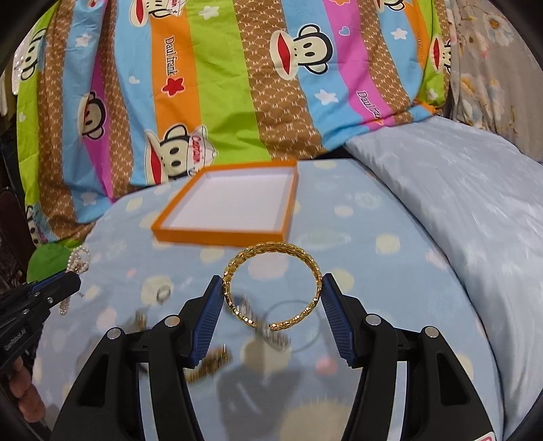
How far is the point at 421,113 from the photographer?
528 millimetres

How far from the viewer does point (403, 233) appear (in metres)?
0.255

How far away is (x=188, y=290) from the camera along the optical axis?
23.6cm

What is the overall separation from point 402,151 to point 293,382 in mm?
458

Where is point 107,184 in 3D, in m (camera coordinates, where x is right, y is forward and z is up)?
(-0.549, 0.532, 0.146)

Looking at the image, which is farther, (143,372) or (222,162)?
(222,162)

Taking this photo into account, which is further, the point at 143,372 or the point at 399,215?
the point at 399,215

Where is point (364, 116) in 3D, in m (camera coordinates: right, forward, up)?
(0.250, 0.474, 0.302)

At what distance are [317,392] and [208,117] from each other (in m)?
0.601

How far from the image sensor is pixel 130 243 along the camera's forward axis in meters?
0.321

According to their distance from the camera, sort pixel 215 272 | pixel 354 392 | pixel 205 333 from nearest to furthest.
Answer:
pixel 205 333
pixel 354 392
pixel 215 272

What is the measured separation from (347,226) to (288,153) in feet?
0.973

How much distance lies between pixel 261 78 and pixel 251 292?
0.548 m

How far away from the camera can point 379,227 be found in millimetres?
271

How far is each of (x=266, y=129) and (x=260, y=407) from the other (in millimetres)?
567

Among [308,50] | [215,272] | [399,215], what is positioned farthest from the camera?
[308,50]

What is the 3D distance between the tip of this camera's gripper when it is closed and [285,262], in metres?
0.124

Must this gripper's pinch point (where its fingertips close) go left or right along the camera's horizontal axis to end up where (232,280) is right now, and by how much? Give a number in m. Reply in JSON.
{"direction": "left", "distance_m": 0.048}

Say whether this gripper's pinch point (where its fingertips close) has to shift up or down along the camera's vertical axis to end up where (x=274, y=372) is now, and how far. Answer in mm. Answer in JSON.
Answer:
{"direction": "down", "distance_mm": 92}

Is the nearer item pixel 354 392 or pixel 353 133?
pixel 354 392

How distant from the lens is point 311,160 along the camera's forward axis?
0.458 metres

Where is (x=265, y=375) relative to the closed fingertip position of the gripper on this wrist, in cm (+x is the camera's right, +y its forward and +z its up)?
(-0.7, 2.6, -9.4)

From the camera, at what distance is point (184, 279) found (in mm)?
249

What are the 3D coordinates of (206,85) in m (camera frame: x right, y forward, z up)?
(-0.188, 0.478, 0.408)

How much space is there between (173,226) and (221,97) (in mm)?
384

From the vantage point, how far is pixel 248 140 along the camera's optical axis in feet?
1.706

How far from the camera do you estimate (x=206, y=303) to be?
0.087m
